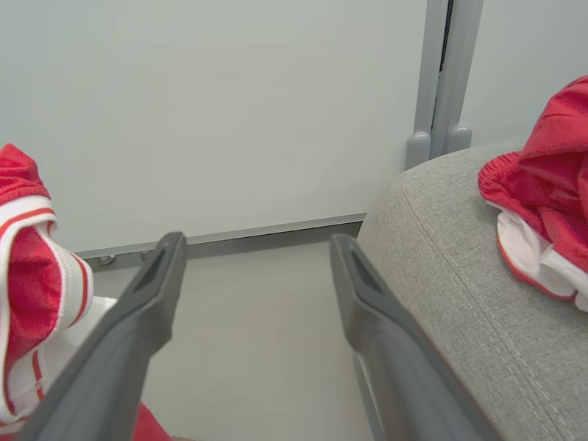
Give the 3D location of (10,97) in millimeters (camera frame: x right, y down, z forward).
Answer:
(-442, -193, 502)

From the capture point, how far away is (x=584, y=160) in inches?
8.63

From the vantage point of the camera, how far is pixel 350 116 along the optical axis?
0.608 meters

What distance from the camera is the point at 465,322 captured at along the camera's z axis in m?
0.253

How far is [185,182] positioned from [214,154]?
0.079 m

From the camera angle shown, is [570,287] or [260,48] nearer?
[570,287]

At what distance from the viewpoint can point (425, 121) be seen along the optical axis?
0.633 meters

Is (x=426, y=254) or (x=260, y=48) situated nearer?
(x=426, y=254)

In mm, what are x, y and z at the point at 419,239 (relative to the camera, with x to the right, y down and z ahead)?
(102, 16, 315)

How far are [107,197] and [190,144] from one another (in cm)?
19.8

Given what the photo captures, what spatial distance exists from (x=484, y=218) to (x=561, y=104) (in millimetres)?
92

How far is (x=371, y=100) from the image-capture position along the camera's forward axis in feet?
1.956

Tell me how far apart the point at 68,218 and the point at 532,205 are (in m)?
0.709

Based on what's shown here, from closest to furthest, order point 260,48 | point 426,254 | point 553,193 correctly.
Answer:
point 553,193 → point 426,254 → point 260,48

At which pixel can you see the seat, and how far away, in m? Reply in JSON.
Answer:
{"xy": [473, 304], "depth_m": 0.255}

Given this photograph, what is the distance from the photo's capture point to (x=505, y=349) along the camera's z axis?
0.228 metres

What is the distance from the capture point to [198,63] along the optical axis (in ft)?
1.709

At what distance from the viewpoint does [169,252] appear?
3.70 inches
